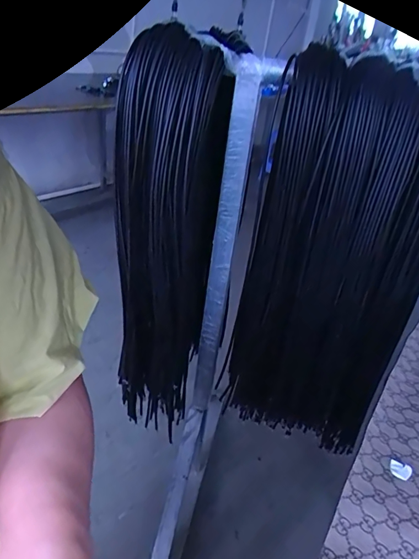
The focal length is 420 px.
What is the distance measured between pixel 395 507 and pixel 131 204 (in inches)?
19.82

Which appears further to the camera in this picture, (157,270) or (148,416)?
(148,416)

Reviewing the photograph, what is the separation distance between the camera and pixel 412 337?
55.0 centimetres

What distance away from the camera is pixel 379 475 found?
0.369 m

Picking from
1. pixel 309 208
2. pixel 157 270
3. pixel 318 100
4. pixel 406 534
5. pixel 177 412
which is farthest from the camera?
pixel 177 412

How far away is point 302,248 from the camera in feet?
2.069

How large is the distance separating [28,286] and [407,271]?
568 mm

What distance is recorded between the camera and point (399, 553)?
318 millimetres

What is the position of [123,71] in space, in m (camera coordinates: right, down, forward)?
(-0.118, -0.285, 0.573)

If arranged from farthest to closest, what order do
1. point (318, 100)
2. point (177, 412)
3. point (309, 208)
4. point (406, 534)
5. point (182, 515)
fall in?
1. point (182, 515)
2. point (177, 412)
3. point (309, 208)
4. point (318, 100)
5. point (406, 534)

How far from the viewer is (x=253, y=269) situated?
2.371 feet

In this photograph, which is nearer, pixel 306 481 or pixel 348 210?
pixel 348 210

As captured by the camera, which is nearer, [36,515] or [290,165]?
[36,515]

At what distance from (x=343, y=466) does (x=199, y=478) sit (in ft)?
1.186

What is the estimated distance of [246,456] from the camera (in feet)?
3.635

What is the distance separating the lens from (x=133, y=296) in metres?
0.725

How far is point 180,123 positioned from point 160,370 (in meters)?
0.444

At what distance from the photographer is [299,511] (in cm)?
103.6

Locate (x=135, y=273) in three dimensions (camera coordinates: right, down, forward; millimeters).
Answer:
(-121, -10, 690)

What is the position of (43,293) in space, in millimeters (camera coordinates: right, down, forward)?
(-104, 8, 262)

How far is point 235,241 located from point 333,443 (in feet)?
1.558

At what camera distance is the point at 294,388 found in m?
0.787

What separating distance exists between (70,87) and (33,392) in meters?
0.504
